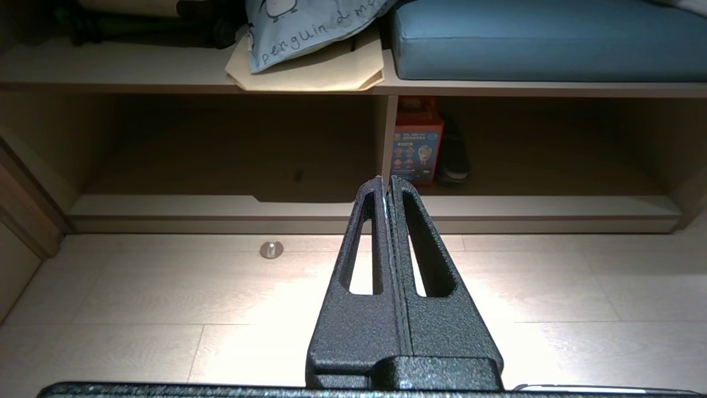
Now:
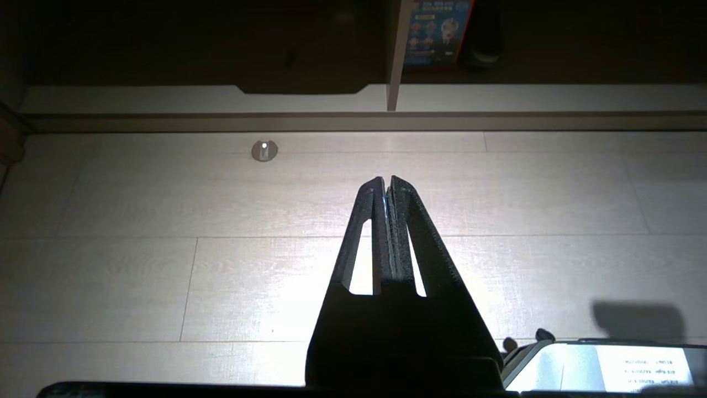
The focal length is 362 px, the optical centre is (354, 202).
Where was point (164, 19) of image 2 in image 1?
[199, 147]
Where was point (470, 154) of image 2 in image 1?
[451, 252]
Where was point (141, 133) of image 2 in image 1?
[165, 234]
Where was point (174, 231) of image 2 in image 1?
[183, 318]
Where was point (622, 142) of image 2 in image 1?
[581, 243]
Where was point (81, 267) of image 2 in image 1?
[88, 353]
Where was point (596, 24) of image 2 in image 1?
[541, 153]
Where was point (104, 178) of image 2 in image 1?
[126, 271]
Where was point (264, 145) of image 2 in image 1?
[271, 245]
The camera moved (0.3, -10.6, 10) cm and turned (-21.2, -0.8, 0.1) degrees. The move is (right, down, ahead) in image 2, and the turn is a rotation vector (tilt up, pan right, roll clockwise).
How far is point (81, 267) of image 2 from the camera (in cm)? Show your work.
Match in image 1: (88, 353)
Lens distortion: small
Without the rotation = (88, 353) rotated by (21.2, 0.8, -0.1) degrees = (116, 211)
Parallax in y = 211 − 267 = -56 px
Pixels from centre = 211 − 202 = 9 px
Depth = (focal length × move down − pixels from centre × move ahead) ÷ parallax = (362 × (-10.6) − 9 × 10) ÷ (-56) = (-3837.2 − 90) ÷ (-56) = -3927.2 ÷ (-56) = 70.1 cm
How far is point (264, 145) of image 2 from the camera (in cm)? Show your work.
Match in image 1: (271, 245)
Lens distortion: small
Without the rotation = (271, 245) rotated by (21.2, 0.8, -0.1) degrees = (274, 109)
Parallax in y = 109 − 145 = -36 px
Pixels from centre = 109 − 202 = -93 px
Depth = (focal length × move down − pixels from centre × move ahead) ÷ parallax = (362 × (-10.6) − (-93) × 10) ÷ (-36) = (-3837.2 − (-930)) ÷ (-36) = -2907.2 ÷ (-36) = 80.8 cm
